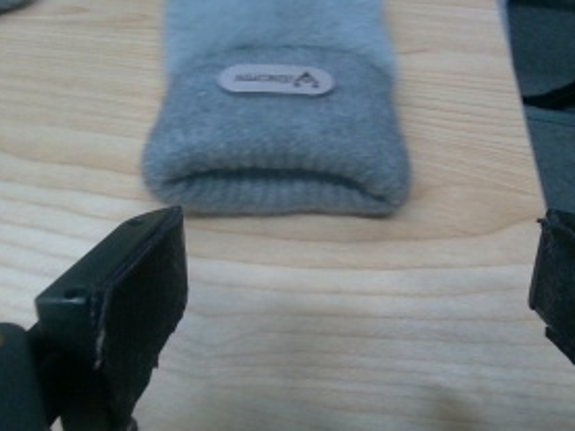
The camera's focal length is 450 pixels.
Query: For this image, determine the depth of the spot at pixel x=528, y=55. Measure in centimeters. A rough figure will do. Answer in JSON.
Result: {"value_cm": 130}
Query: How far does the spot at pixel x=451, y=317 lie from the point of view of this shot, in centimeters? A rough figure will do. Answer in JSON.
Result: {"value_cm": 13}
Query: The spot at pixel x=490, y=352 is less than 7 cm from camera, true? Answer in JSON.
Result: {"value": false}
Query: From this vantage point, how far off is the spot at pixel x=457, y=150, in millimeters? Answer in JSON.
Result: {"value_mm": 178}
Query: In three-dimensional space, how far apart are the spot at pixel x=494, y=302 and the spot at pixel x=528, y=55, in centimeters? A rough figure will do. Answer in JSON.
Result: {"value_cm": 143}
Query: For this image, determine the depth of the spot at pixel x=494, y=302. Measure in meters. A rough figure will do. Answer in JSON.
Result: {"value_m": 0.13}
